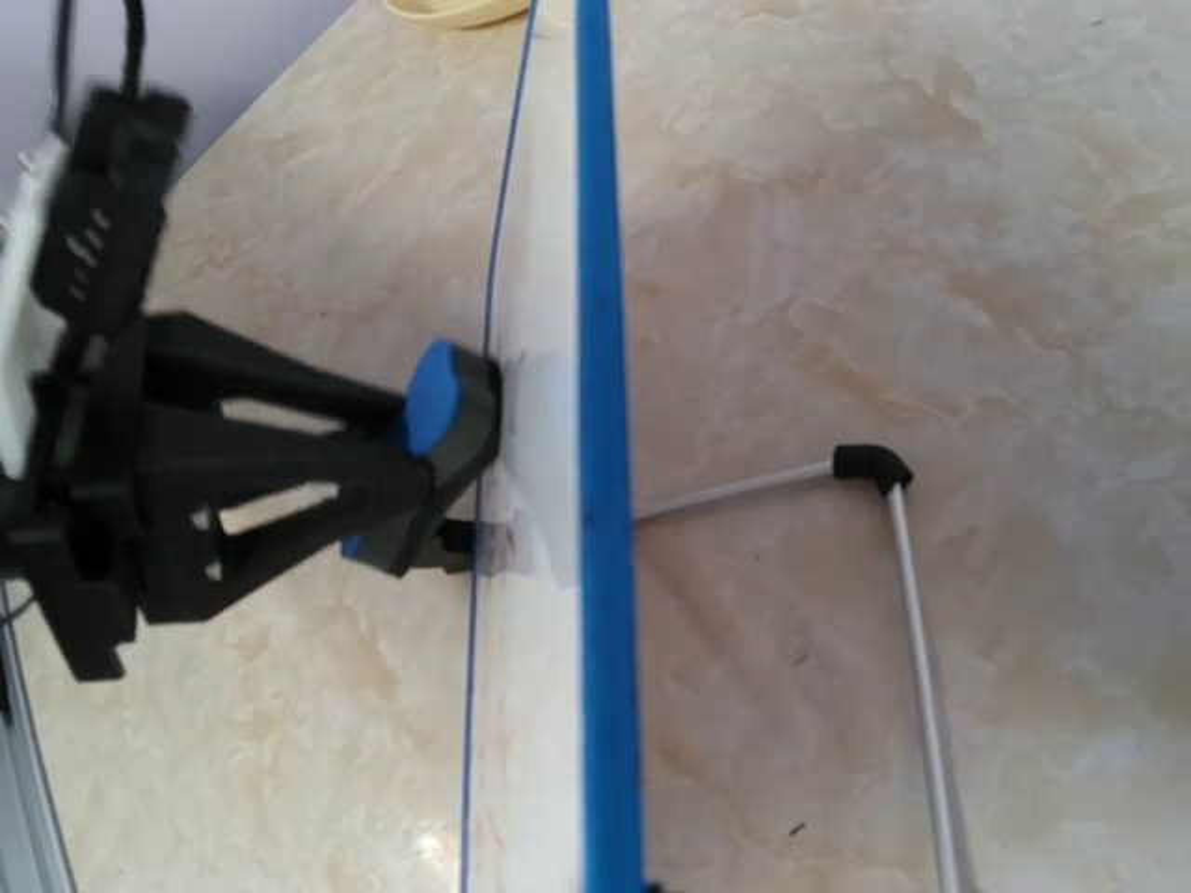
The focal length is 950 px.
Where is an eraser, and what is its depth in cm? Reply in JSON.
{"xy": [443, 400], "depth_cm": 25.4}
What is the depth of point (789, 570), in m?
0.286
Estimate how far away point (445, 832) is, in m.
0.301
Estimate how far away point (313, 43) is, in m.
0.627
